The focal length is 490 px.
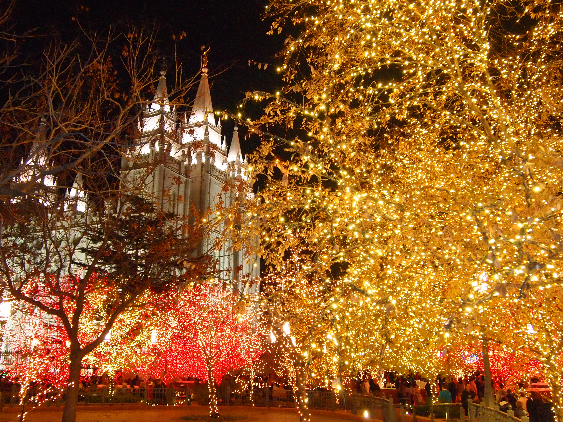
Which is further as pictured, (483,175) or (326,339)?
(483,175)

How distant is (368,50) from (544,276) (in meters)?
4.67

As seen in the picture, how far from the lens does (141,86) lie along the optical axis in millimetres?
8933

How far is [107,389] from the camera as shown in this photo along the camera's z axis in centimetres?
2139

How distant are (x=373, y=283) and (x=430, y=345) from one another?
20.4 ft

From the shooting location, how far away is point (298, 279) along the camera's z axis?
32.8 feet

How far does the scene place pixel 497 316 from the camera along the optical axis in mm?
11186

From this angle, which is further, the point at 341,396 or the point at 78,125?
the point at 341,396

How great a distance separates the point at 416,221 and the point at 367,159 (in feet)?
8.15

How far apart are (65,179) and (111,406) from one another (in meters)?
11.2

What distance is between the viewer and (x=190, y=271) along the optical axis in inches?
600

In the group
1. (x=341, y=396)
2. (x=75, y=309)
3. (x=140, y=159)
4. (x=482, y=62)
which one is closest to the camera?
(x=482, y=62)

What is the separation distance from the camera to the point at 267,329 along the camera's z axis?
28399mm

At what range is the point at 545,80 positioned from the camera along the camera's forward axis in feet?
35.1

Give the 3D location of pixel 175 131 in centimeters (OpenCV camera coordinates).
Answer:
(-267, -201, 1220)

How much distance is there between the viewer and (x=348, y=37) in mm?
8383

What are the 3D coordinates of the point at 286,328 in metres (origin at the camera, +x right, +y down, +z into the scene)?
(0.14, 3.25, 13.43)

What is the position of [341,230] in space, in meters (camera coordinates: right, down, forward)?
(1.18, 0.38, 9.67)

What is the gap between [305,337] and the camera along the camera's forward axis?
872cm

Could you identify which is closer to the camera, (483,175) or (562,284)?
(562,284)

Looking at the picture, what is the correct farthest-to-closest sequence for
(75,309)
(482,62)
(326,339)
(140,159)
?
1. (75,309)
2. (140,159)
3. (326,339)
4. (482,62)

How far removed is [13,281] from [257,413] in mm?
10787

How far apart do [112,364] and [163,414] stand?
3745 mm
